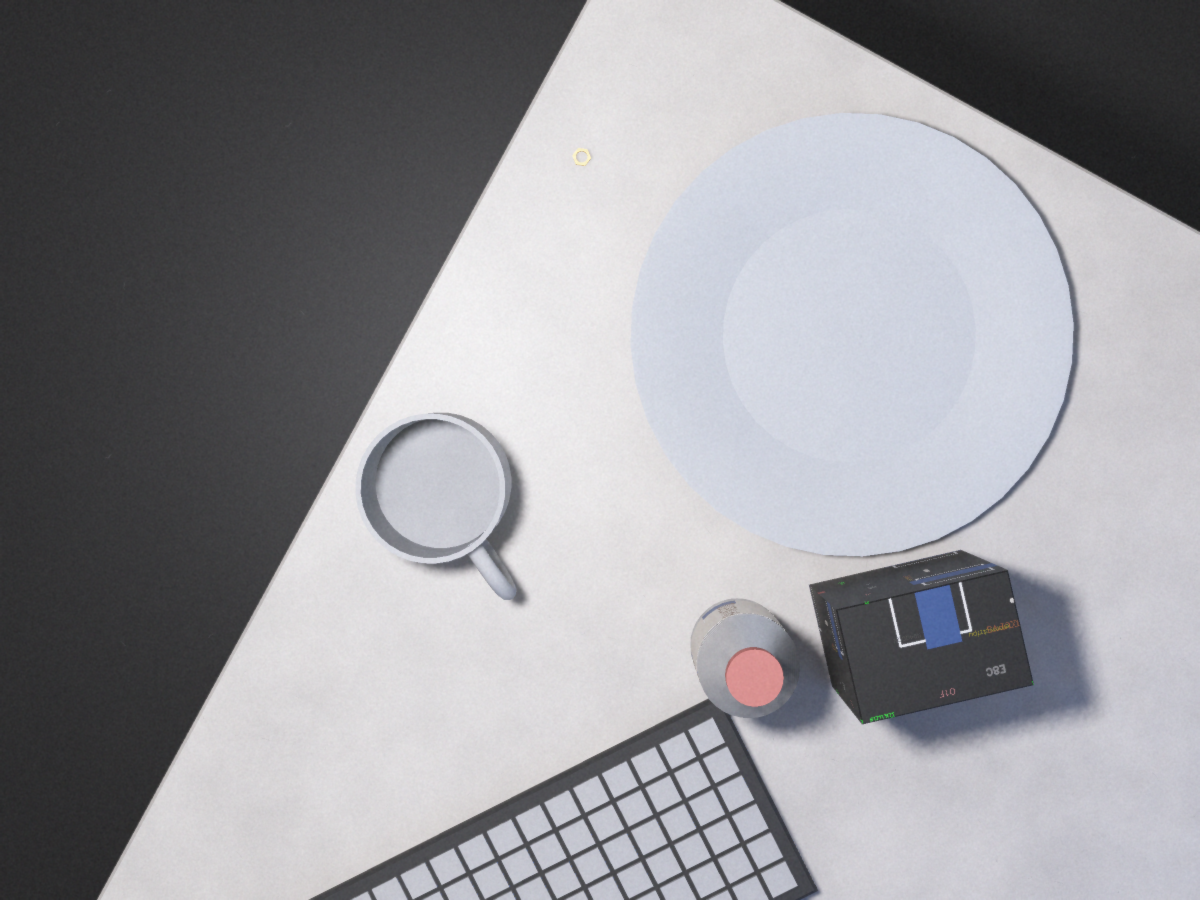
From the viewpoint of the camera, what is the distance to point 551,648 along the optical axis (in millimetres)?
1357

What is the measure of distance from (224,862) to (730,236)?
18.85 inches

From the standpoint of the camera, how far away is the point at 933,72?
200.5 centimetres

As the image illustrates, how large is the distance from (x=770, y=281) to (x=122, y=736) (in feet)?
3.03

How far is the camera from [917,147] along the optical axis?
1334mm

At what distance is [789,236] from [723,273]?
4.5cm

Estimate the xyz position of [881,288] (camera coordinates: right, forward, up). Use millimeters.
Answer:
(166, 1348, 95)

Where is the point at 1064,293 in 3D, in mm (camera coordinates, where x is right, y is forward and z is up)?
(272, 1334, 92)

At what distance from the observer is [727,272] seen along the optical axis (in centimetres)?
134.6

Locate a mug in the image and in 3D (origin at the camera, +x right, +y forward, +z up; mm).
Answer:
(437, 492), at (-96, 1351, -25)

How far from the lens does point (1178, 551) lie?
1.35m

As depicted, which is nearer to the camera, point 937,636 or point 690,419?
point 937,636

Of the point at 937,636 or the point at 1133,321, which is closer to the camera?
the point at 937,636

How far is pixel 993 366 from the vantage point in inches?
52.96

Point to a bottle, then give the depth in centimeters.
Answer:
(744, 658), 119.9 centimeters

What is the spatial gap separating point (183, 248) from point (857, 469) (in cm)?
86.1

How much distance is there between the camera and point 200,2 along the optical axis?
2004 millimetres

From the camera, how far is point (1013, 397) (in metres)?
1.34

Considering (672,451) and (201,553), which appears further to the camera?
(201,553)
